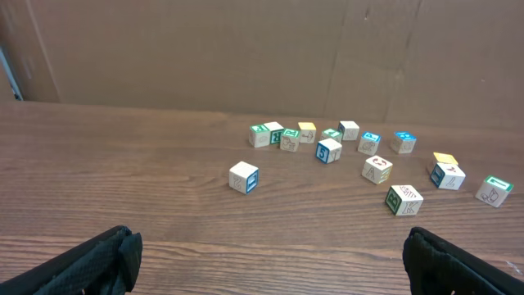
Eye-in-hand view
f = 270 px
**Question:** If a reach ended at the teal-sided cube at x=275, y=128 instead of the pale wooden cube at x=495, y=188, which way must the arm go to fix it, left or right?
**Answer:** Right.

**Question:** If a robot used the pale wooden cube at x=495, y=188's position as its estimate of where the teal-sided cube at x=275, y=128 is, which way would that estimate be off in the image, right or left?
**Answer:** Right.

**Question:** When a scanner sweeps this picture from top to bottom, does it reach the pale wooden cube at x=495, y=188 later than the teal-sided cube at x=275, y=128?
**Answer:** Yes.

